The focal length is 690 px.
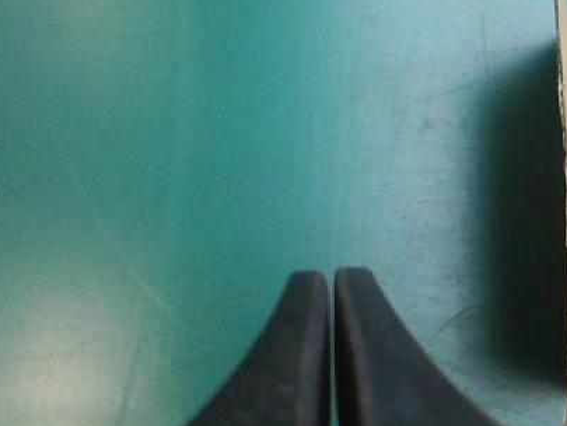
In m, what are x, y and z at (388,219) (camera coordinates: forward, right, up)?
(0.318, 0.048, -0.003)

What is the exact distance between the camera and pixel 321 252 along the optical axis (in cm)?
31.9

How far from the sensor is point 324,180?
0.323m

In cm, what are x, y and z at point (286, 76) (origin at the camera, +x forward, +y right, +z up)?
(32.9, 0.1, 6.6)

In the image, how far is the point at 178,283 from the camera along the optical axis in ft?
1.058

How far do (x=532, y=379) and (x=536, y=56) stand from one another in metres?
0.148

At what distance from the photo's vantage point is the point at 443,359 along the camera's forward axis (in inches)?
12.22

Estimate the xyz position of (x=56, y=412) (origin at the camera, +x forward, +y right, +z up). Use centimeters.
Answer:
(32.0, -9.8, -8.5)

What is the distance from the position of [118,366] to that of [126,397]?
1.4 centimetres

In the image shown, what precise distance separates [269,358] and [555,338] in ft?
0.827

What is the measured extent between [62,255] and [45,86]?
0.269 ft

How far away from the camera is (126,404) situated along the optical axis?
319mm

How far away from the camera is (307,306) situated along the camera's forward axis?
0.103 meters

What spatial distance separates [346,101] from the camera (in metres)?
0.326

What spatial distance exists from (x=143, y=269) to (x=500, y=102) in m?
0.183

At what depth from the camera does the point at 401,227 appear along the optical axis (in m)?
0.318

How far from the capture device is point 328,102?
0.326 meters

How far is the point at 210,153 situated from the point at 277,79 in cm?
4.8
